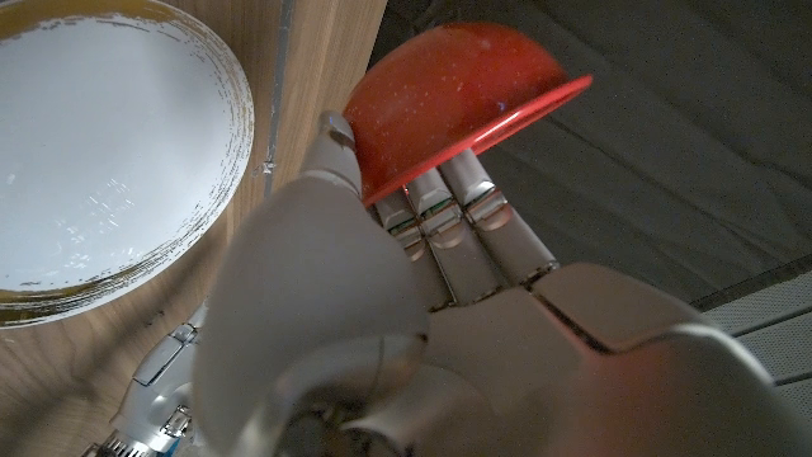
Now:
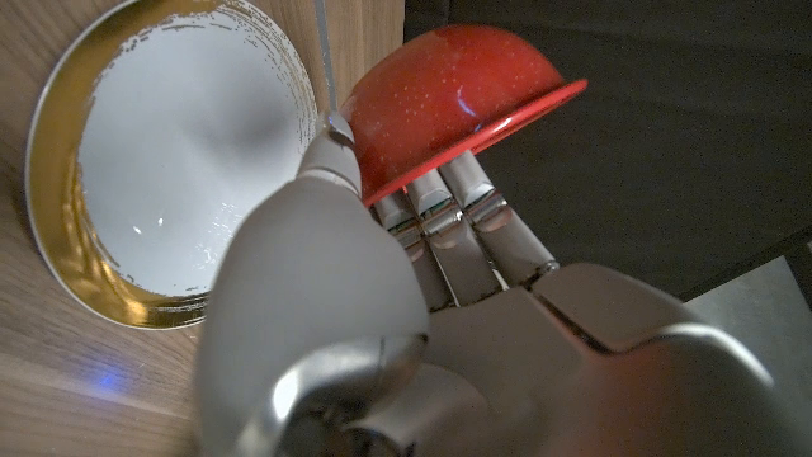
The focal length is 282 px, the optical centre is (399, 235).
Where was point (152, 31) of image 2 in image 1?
[84, 19]
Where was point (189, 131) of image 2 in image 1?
[95, 119]
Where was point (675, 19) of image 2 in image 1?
[556, 163]
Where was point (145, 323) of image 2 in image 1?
out of view
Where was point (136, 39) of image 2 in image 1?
[59, 22]
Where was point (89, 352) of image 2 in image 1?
out of view
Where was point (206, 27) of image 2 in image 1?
[151, 32]
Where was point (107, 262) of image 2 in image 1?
out of view
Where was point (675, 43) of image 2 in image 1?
[554, 180]
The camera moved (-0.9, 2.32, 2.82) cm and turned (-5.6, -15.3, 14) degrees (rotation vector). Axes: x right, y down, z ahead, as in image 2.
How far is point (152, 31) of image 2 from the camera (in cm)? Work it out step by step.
Same point in image 1: (84, 19)
Lens distortion: small, but non-square pixels can throw off triangulation
Depth by eye ≈ 16.9 cm
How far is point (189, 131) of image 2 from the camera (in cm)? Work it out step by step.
Same point in image 1: (95, 119)
Lens distortion: small, but non-square pixels can throw off triangulation
Depth by eye ≈ 21.2 cm
